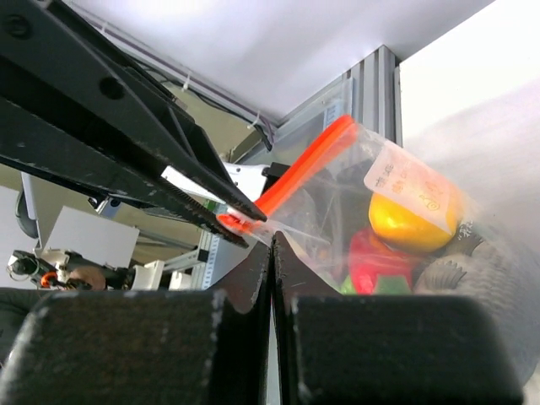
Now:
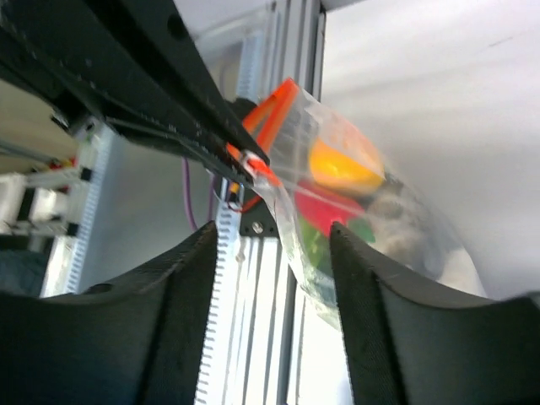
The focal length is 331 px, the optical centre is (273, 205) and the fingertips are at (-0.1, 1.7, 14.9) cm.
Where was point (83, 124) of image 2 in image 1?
[107, 201]
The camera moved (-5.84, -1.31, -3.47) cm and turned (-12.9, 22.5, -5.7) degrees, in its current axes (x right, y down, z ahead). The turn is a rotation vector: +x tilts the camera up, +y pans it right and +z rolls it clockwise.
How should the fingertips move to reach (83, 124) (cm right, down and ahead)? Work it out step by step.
In image 1: (107, 201)
Lens distortion: small
Corrected for the turn = (107, 201) rotated by (12.9, -22.5, 5.7) degrees = (-117, 76)
Parallax in x = -117 − 83 = -200 px
Pixels from centre = -117 − 273 = -390 px
Depth = (focal length × move right − pixels from centre × move ahead) / parallax = (331 × (-5.84) − (-390) × (-3.47)) / (-200) = (-1933.04 − 1353.3) / (-200) = -3286.34 / (-200) = 16.4 cm
Right of the camera = (x − centre x) × depth / focal length = (83 − 273) × 16.4 / 331 = -9.4 cm
Down from the camera = (y − centre y) × depth / focal length = (124 − 205) × 16.4 / 331 = -4.0 cm
From the fingertips = (right, down, depth) − fingertips = (-9.4, -4.0, 16.4) − (-0.1, 1.7, 14.9) = (-9.3, -5.7, 1.5) cm
Would closing now pinch that exact spot? no
